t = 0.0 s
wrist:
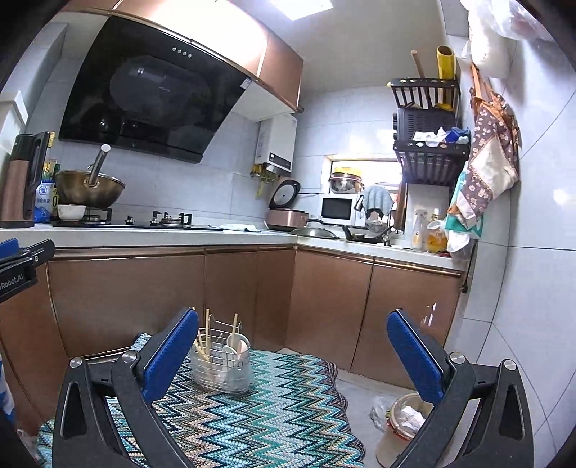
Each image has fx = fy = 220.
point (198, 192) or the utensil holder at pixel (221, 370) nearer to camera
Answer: the utensil holder at pixel (221, 370)
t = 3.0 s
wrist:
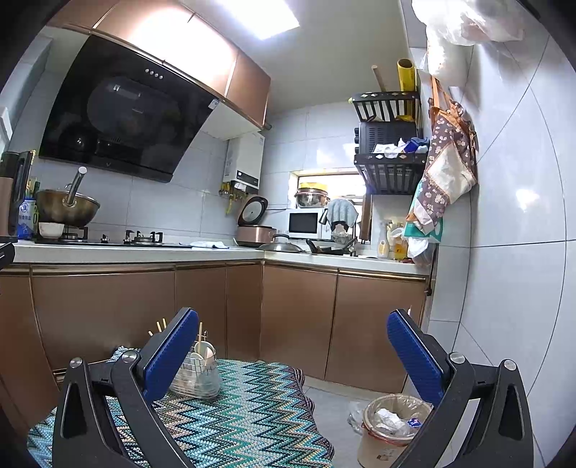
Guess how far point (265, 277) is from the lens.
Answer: 128.4 centimetres
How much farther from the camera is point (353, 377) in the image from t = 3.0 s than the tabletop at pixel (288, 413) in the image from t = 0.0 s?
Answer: 64.4 centimetres
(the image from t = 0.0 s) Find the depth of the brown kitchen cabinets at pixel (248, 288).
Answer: 98.2 centimetres
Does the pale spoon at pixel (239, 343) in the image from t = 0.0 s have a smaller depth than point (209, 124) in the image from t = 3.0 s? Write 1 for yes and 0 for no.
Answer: 1
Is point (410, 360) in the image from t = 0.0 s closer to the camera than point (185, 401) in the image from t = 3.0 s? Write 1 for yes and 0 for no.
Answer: 1
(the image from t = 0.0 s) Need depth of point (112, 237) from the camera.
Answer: 46.2 centimetres
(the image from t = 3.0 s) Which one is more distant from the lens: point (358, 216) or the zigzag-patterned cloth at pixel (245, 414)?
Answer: point (358, 216)
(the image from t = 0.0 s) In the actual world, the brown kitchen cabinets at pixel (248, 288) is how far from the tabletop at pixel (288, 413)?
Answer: 65.6 centimetres
